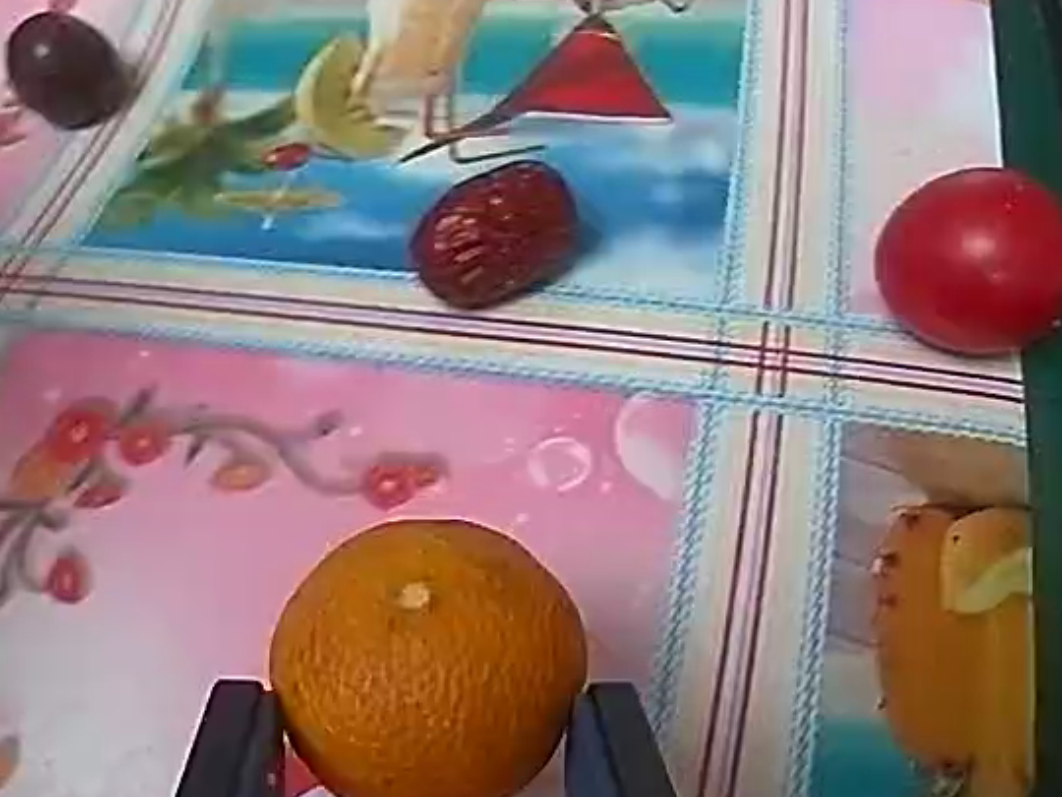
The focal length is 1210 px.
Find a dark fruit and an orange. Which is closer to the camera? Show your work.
Dark fruit: pixel (500, 231), depth: about 19.6 cm
Orange: pixel (423, 656), depth: about 11.9 cm
Depths: 11.9 < 19.6
Answer: orange
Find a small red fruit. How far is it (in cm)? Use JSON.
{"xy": [982, 266], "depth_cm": 16.7}
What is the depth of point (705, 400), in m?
0.184
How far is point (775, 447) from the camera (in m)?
0.176
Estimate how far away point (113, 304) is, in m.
0.220
